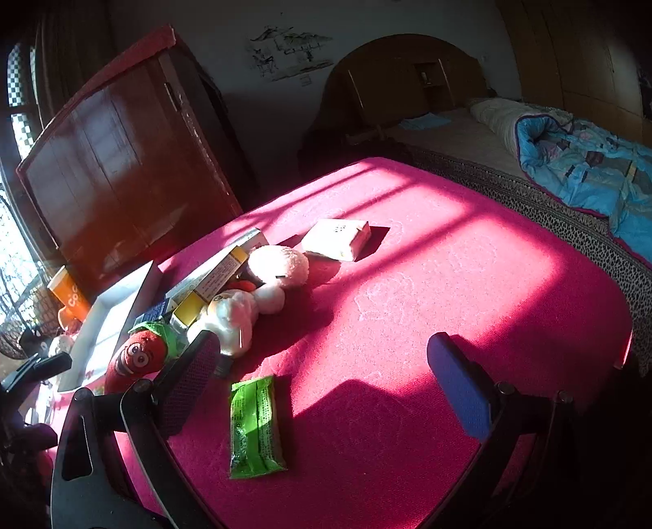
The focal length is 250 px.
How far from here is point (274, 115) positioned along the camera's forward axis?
152.7cm

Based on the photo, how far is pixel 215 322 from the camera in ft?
0.671

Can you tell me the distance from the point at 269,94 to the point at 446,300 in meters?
1.817

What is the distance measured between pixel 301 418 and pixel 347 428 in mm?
38

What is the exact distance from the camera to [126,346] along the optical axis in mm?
177

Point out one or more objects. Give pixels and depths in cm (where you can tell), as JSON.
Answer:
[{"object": "red plush", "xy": [136, 360], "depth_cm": 17.4}, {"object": "wooden cabinet", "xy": [122, 171], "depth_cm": 40.4}, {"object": "round pale plush", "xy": [279, 265], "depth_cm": 26.4}, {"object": "blue quilt", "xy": [591, 171]}, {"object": "cream box", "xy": [338, 238], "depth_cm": 28.7}, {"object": "green packet", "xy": [255, 427], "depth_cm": 15.9}]

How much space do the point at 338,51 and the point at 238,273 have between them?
1.972 metres

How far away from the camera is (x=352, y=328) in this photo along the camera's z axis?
0.219 metres

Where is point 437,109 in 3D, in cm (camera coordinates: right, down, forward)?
(96.8, -132.3, 165.8)

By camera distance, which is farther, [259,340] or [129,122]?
[129,122]

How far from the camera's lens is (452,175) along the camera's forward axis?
39.93 inches

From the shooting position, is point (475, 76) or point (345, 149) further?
point (475, 76)

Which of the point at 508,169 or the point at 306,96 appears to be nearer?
the point at 508,169

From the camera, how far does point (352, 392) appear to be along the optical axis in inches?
6.78

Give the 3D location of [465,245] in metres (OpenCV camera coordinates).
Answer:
(0.151, -0.021, 0.235)

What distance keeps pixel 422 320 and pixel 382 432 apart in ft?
0.321

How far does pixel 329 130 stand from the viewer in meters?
1.639

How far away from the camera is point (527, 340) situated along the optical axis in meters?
0.139
